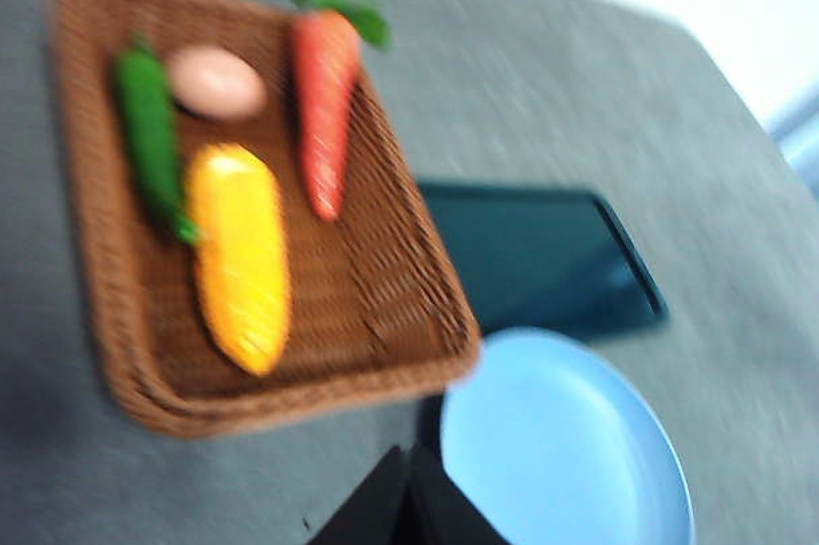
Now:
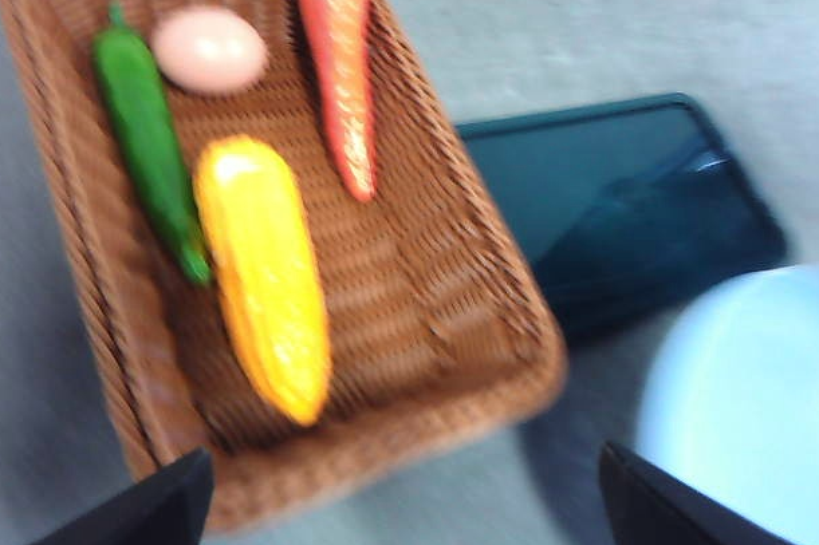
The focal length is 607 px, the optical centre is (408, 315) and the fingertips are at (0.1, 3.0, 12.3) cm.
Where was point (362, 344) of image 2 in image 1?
[311, 331]
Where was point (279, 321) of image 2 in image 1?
[249, 288]
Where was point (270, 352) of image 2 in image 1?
[238, 312]
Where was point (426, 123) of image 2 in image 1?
[389, 164]
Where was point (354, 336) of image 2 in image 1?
[305, 324]
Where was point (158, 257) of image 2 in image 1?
[143, 232]
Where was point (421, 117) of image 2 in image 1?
[385, 159]
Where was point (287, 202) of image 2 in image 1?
[269, 200]
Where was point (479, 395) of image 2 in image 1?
[411, 368]
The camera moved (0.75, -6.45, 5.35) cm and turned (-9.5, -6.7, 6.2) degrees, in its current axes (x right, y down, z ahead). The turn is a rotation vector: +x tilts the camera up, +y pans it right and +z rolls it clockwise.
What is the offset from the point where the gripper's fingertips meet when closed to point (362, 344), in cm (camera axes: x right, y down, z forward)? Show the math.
Match in image 1: (311, 331)
Lens distortion: small
Corrected for the turn = (311, 331) rotated by (9.5, 6.7, -6.2) degrees = (379, 237)
Shift in y = 237 - 344 = -107 px
Pixels from centre = 237 - 315 = -78 px
Depth = (focal length * move down - pixels from centre * move ahead) / shift = (607 * (-6.45) - (-78) * 5.35) / (-107) = (-3915.15 - (-417.3)) / (-107) = -3497.85 / (-107) = 32.7 cm
Right of the camera = (x - centre x) * depth / focal length = (362 - 408) * 32.7 / 607 = -2.5 cm
Down from the camera = (y - centre y) * depth / focal length = (344 - 315) * 32.7 / 607 = 1.6 cm
From the fingertips = (right, down, depth) - fingertips = (-2.5, 1.6, 32.7) - (0.1, 3.0, 12.3) = (-2.6, -1.4, 20.4) cm
Between the fingers? no
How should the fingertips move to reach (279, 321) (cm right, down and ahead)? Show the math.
Match in image 1: (249, 288)
Lens distortion: small
Corrected for the turn = (249, 288) rotated by (9.5, 6.7, -6.2) degrees = (313, 201)
Shift in y = 201 - 321 = -120 px
Pixels from centre = 201 - 315 = -114 px
Depth = (focal length * move down - pixels from centre * move ahead) / shift = (607 * (-6.45) - (-114) * 5.35) / (-120) = (-3915.15 - (-609.9)) / (-120) = -3305.25 / (-120) = 27.5 cm
Right of the camera = (x - centre x) * depth / focal length = (279 - 408) * 27.5 / 607 = -5.8 cm
Down from the camera = (y - centre y) * depth / focal length = (321 - 315) * 27.5 / 607 = 0.3 cm
From the fingertips = (right, down, depth) - fingertips = (-5.8, 0.3, 27.5) - (0.1, 3.0, 12.3) = (-5.9, -2.7, 15.2) cm
Between the fingers? no
